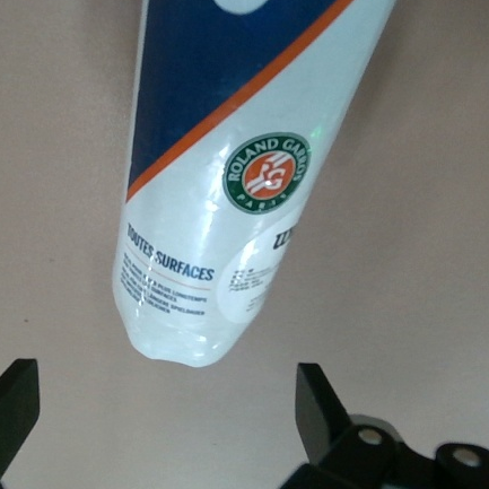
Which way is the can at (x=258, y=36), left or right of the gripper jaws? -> Should be right.
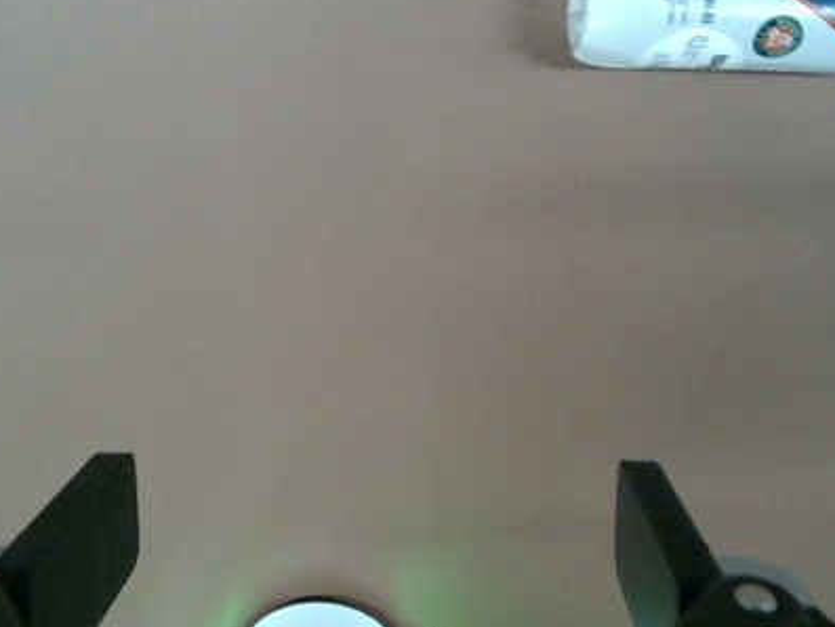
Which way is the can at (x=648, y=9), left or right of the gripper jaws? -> Should be right.
